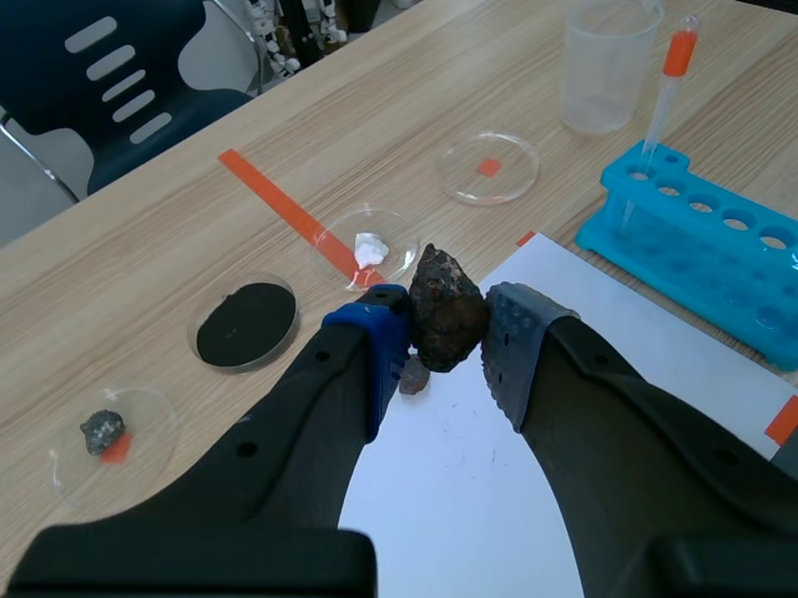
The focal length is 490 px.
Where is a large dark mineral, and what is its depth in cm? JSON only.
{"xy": [450, 314], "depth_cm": 13.0}
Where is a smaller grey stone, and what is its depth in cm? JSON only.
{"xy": [104, 429], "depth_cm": 33.1}
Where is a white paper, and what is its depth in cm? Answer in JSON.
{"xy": [450, 495], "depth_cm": 29.2}
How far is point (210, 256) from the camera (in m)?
0.438
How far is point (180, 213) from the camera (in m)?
0.479
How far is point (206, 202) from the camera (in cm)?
48.2
